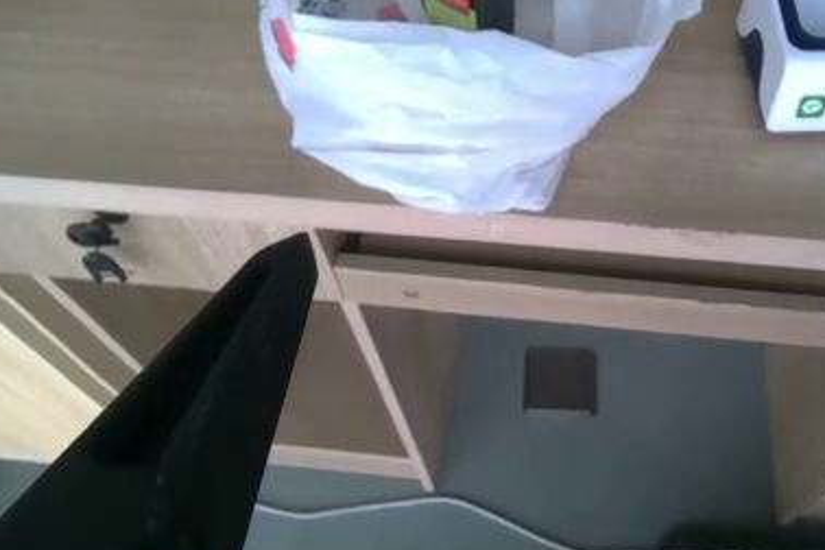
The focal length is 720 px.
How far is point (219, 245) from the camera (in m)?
0.501
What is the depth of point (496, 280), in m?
0.504
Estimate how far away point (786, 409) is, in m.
1.000
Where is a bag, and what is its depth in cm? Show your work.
Location: (444, 110)
Edges: (262, 45), (662, 45)
Size in pixels = 662 - 262 = 400 px
True size ≈ 22.1 cm
Depth = focal length * true size / size in pixels = 720 * 22.1 / 400 = 39.8 cm
